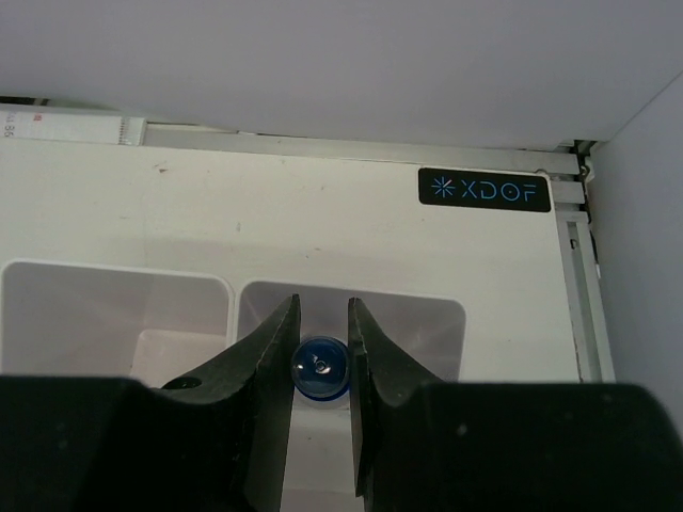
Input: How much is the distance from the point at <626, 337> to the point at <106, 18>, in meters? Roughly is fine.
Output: Roughly 0.45 m.
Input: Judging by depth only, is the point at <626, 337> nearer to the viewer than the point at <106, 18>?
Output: Nope.
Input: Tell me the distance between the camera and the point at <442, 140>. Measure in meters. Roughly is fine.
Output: Roughly 0.38 m.
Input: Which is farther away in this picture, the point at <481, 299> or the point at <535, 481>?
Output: The point at <481, 299>.
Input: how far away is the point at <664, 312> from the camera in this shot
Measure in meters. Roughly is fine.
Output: Roughly 0.30 m.
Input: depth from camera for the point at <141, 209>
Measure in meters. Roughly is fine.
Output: Roughly 0.32 m.
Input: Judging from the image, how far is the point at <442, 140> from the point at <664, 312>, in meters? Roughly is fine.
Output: Roughly 0.22 m.
